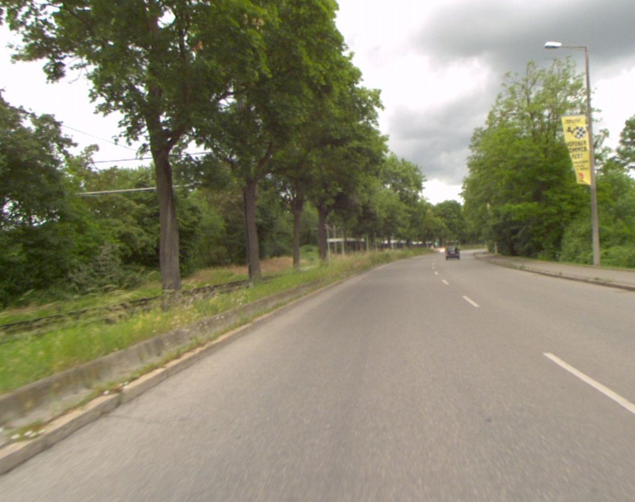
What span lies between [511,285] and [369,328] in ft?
34.0

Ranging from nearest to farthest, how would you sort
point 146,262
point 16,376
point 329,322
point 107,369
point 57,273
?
1. point 16,376
2. point 107,369
3. point 329,322
4. point 57,273
5. point 146,262

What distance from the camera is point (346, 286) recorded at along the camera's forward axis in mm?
24419

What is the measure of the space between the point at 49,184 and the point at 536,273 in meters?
27.2

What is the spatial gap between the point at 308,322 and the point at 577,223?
2684cm

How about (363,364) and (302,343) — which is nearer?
(363,364)

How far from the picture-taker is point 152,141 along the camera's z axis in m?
13.1

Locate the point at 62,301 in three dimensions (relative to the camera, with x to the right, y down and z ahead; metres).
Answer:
(-14.07, 2.88, 32.16)

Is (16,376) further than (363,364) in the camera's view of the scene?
No

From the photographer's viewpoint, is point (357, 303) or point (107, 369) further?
point (357, 303)

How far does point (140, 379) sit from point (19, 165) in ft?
83.9

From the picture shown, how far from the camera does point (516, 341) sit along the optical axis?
27.4 feet

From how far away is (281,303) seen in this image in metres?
14.8

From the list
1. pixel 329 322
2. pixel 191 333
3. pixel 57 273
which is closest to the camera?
pixel 191 333

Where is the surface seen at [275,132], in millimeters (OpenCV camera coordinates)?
(-1207, -3956, 18003)

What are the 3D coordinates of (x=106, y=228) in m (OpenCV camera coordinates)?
(-14.73, -1.59, 40.49)

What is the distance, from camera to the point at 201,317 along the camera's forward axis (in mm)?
10622

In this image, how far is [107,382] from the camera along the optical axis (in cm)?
655

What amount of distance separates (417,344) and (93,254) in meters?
33.4

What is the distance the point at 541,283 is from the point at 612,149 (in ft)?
77.8

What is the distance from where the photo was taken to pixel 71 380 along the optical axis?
612 centimetres

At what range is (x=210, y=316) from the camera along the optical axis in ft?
36.0

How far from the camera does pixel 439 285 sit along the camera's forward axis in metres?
20.8
